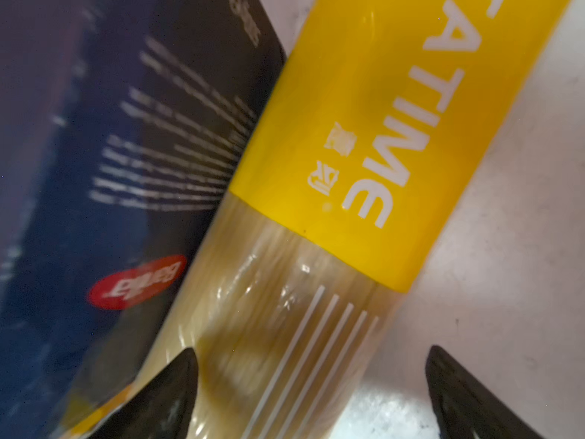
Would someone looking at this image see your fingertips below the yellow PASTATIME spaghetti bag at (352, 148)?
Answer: yes
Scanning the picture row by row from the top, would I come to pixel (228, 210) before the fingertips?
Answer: yes
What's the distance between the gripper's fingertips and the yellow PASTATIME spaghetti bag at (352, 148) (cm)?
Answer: 7.5
